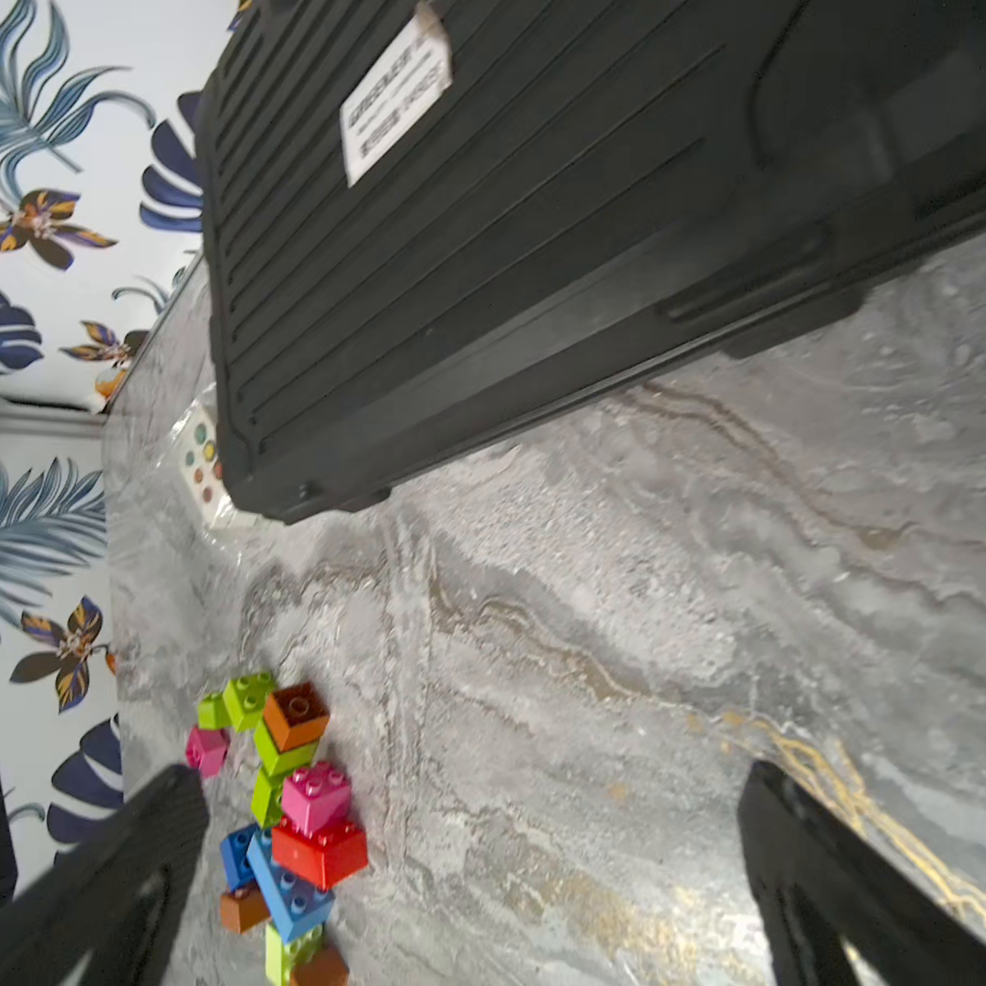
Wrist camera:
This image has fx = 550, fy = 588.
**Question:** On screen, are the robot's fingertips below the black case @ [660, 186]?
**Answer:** Yes.

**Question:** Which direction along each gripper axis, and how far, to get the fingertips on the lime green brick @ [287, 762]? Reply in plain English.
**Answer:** Go 0.128 m left, 0.235 m down and 0.191 m forward.

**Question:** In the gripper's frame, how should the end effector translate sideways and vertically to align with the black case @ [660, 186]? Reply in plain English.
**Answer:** In the gripper's frame, pointing the fingers straight at the black case @ [660, 186] calls for a shift of 0.048 m right and 0.088 m up.

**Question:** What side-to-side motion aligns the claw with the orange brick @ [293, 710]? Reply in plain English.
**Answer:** Around 0.126 m left.

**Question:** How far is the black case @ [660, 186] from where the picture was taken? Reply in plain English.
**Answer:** I'd estimate 0.146 m.

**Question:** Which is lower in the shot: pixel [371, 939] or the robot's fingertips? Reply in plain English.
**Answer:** Pixel [371, 939] is lower in the shot.

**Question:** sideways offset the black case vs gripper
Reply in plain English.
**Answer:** It comes to 0.048 m right.

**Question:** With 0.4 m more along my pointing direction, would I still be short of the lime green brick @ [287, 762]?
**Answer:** No.

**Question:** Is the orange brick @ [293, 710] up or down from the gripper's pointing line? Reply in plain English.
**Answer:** For pointing at the orange brick @ [293, 710], the required vertical shift in the gripper frame is down.

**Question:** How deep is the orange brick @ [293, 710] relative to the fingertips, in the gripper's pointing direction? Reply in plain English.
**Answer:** Approximately 0.209 m.

